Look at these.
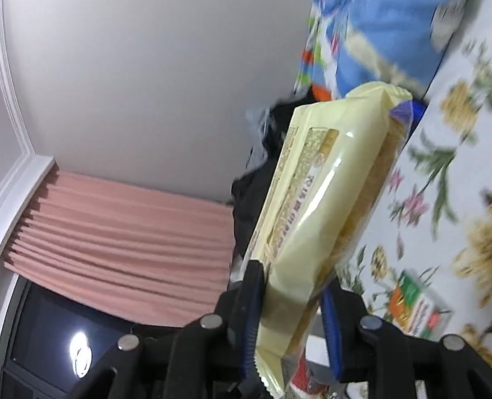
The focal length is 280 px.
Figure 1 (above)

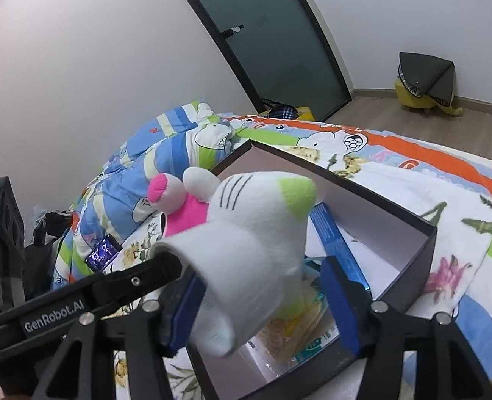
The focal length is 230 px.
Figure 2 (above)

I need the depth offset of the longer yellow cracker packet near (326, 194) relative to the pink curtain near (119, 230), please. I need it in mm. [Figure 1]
-1451
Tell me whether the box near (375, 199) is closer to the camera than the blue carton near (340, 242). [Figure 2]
yes
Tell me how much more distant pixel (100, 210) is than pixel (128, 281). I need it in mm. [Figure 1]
307
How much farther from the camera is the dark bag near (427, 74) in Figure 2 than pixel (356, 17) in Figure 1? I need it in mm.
485
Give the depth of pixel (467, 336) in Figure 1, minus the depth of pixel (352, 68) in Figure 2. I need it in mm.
-1335
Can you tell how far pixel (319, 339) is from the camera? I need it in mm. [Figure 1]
553
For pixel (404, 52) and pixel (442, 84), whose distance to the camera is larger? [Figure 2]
pixel (404, 52)
